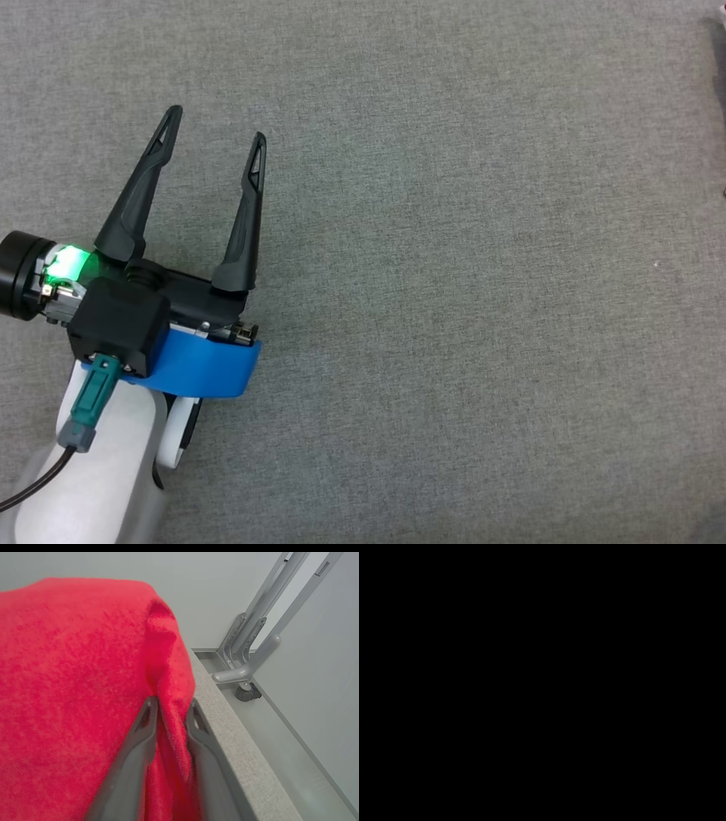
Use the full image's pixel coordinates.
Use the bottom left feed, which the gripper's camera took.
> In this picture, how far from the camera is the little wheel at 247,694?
670 mm
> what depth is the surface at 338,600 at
487 mm
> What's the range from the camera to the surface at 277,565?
608 mm
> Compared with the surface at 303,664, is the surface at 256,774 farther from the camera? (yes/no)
no
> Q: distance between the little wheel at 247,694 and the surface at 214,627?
249 mm
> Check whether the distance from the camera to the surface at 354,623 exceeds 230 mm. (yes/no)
yes
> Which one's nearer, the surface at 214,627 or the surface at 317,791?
the surface at 317,791
